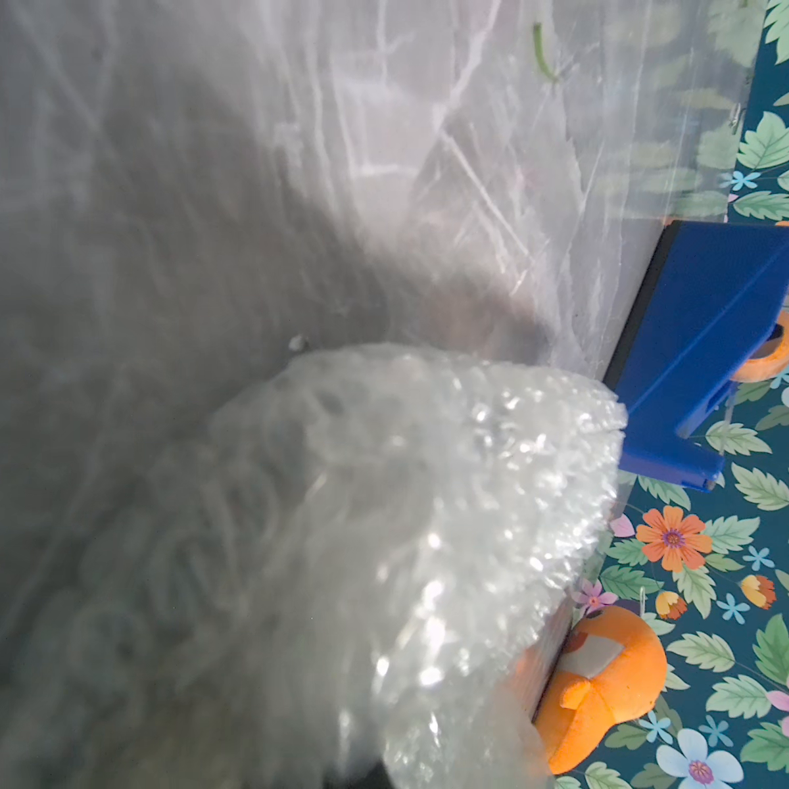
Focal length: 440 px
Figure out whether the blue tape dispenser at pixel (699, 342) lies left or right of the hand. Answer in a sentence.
For the blue tape dispenser at pixel (699, 342), it's right.
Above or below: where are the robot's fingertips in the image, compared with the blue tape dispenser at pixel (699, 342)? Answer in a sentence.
The robot's fingertips appear below the blue tape dispenser at pixel (699, 342) in the image.
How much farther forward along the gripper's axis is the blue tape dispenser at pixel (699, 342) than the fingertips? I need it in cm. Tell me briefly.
About 18.3 centimetres, forward only.
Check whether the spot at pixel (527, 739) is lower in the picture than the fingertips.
Yes.
